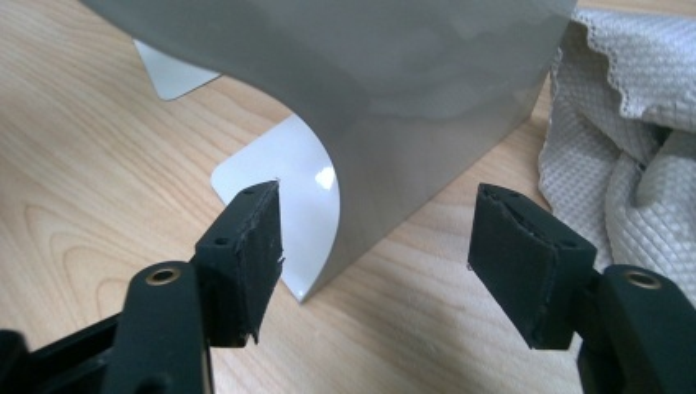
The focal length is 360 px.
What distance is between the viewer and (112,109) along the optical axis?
0.22 metres

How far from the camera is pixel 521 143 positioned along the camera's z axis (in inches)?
6.27

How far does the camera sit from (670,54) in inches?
4.14

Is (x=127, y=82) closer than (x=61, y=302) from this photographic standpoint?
No

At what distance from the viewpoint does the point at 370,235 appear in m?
0.14

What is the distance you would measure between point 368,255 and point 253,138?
0.09m

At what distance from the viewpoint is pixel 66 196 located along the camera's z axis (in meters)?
0.18

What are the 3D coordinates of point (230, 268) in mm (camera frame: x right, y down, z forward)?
(-23, 14, 70)

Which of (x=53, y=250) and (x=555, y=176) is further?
(x=53, y=250)

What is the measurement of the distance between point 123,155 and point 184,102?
0.148 feet

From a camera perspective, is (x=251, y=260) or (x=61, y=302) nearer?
(x=251, y=260)

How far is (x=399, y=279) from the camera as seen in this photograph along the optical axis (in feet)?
0.45

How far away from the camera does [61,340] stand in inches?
2.44

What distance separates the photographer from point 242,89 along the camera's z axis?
0.21 m

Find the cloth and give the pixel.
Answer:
(632, 123)

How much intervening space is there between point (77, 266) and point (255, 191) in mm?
122

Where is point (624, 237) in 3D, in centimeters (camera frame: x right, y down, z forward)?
(9.5, 1.3, 12.0)
